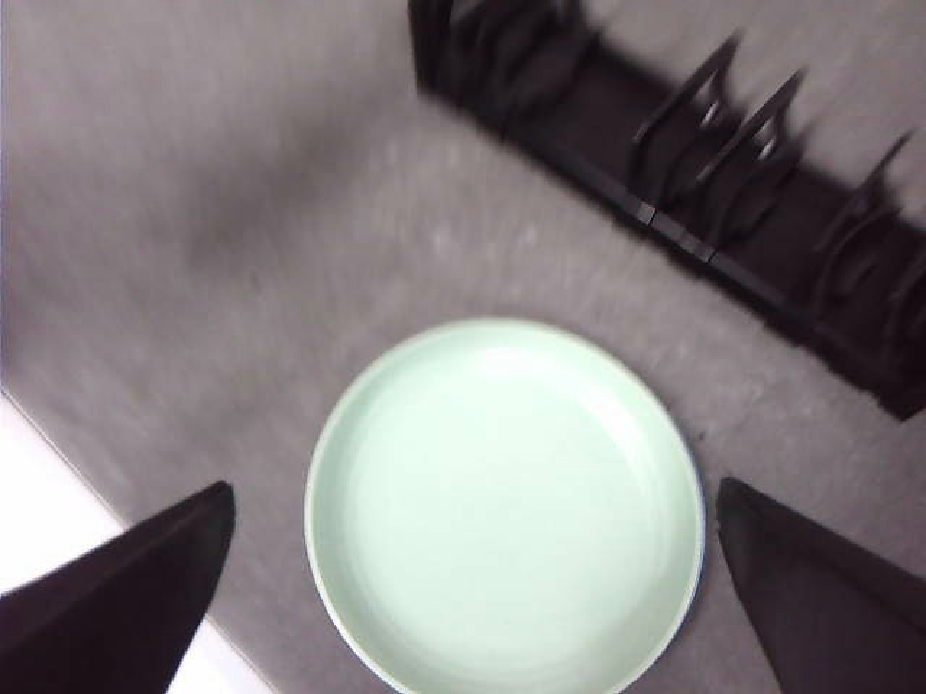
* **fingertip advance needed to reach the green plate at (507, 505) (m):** 0.204
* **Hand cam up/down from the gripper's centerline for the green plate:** down
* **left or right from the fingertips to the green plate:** right
